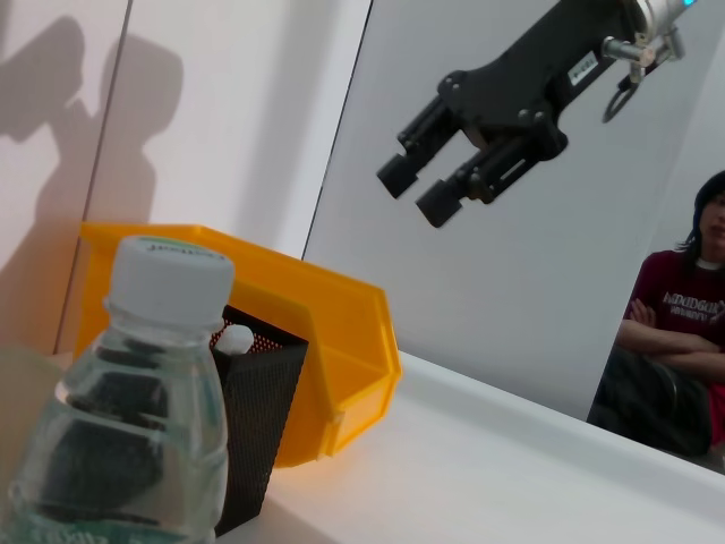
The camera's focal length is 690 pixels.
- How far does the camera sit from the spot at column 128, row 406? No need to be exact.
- Along the camera's viewing axis, the spot at column 128, row 406 is 0.18 metres out.
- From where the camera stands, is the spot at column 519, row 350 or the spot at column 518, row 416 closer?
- When the spot at column 519, row 350 and the spot at column 518, row 416 are compared by distance to the camera, the closer is the spot at column 518, row 416.
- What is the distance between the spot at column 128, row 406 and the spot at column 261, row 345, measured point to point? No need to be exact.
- The Euclidean distance from the spot at column 128, row 406 to the spot at column 261, row 345 measures 0.22 metres.
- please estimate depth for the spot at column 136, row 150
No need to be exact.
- The distance between the camera and the spot at column 136, row 150 comes out to 0.55 metres.
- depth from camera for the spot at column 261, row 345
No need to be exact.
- The distance between the lens and the spot at column 261, row 345 is 0.40 metres.
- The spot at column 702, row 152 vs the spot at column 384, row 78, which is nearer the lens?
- Between the spot at column 702, row 152 and the spot at column 384, row 78, the one more in the foreground is the spot at column 384, row 78.
